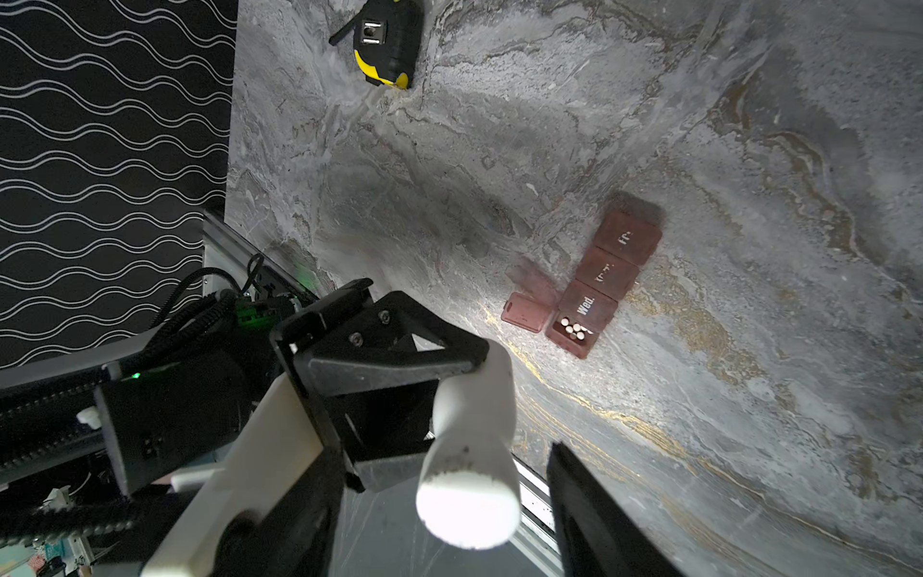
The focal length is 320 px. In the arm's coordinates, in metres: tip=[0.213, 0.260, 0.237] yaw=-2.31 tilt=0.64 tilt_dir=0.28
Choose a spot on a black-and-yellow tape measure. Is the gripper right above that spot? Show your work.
Black-and-yellow tape measure: at (386, 27)
Going straight down, the gripper lands at: (446, 460)
Offset right in the picture ≈ -0.183 m
Offset up in the picture ≈ 0.245 m
Picture right, in the arm's axes = (cos(yaw), sin(yaw)) = (cos(-2.31), sin(-2.31)) = (-0.674, -0.739)
Picture up, in the arm's axes = (-sin(yaw), cos(yaw)) = (0.739, -0.674)
Move = offset right × picture right + offset up × picture up = -0.183 × (-0.674, -0.739) + 0.245 × (0.739, -0.674) = (0.304, -0.030) m
New position = tip + move = (0.213, 0.260) + (0.304, -0.030) = (0.517, 0.230) m
Distance to move = √(0.304² + (-0.030)²) = 0.305 m
Lined up (within 0.02 m)? 0.305 ≥ 0.02, so no
